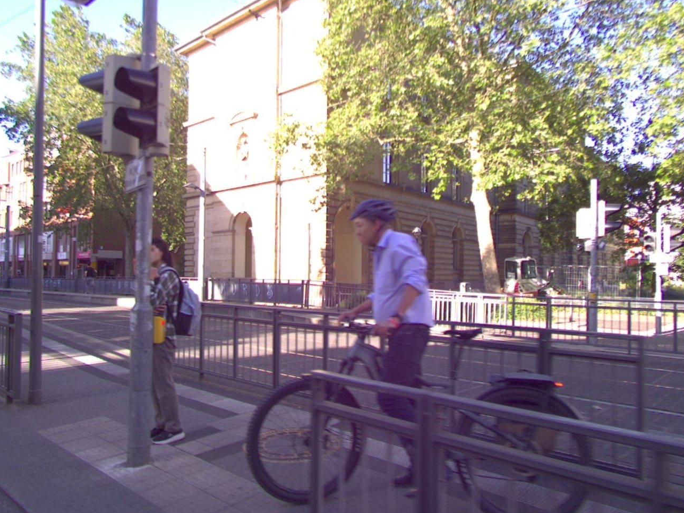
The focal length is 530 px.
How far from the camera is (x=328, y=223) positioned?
2543cm

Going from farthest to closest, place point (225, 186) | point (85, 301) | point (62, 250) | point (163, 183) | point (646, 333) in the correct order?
point (62, 250) > point (163, 183) > point (225, 186) > point (85, 301) > point (646, 333)

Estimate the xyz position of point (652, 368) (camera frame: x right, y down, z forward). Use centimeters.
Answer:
(483, 170, 845)

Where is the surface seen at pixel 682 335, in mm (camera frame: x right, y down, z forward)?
(5755, 1299, 9203)

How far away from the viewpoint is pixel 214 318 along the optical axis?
16665 millimetres

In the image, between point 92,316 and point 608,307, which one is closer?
point 92,316

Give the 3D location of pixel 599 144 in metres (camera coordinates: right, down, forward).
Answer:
(9.51, -4.03, 20.05)

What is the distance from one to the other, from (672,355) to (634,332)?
296 inches

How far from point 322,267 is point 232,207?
305 inches

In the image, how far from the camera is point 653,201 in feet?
83.1

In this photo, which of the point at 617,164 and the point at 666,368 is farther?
the point at 617,164

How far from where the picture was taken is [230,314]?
1706cm

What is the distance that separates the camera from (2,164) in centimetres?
7011

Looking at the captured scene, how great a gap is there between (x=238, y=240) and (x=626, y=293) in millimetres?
34579

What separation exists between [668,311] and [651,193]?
16955mm

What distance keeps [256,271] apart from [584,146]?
16.6m

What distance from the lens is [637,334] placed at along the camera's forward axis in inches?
130

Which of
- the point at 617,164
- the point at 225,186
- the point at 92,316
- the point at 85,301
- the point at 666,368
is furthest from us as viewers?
the point at 225,186

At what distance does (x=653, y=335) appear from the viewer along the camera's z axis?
3212mm

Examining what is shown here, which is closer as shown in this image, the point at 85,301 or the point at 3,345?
the point at 3,345

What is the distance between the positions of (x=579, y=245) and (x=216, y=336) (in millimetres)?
22752

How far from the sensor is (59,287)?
3284cm

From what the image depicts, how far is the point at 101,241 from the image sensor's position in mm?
42890
